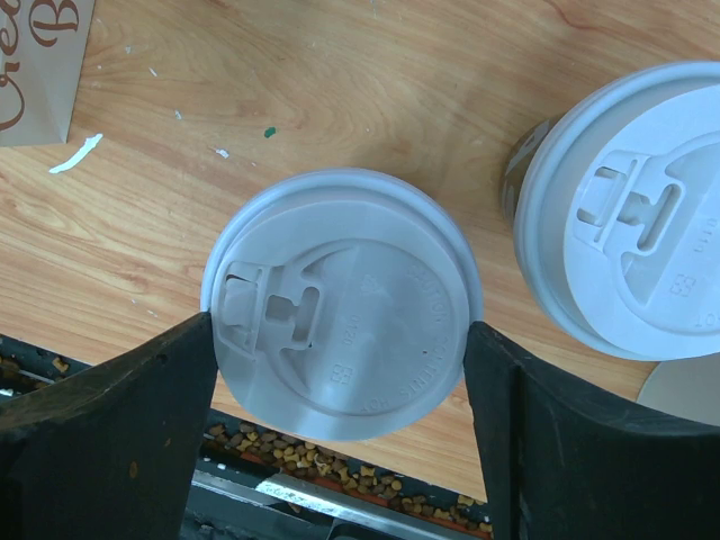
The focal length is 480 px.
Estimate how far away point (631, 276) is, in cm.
13.9
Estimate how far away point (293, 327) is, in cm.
13.8
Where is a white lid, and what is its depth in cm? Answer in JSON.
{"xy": [342, 281], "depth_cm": 13.5}
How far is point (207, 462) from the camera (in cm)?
28.4
